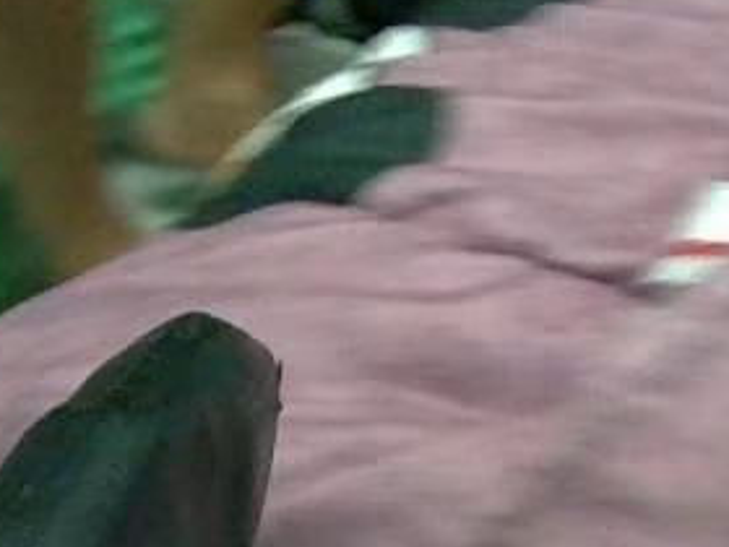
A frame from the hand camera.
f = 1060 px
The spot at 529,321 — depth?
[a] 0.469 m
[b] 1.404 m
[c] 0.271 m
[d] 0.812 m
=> [c]
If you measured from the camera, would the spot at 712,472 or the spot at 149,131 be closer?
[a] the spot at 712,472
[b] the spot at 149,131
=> [a]
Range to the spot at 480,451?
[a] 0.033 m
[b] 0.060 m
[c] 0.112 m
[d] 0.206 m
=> [d]
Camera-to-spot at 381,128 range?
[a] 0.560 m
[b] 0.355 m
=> [b]
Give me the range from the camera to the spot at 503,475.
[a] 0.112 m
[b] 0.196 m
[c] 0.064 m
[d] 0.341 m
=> [b]
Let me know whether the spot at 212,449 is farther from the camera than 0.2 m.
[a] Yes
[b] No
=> [b]
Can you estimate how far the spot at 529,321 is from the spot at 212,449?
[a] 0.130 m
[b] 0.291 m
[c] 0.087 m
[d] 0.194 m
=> [d]
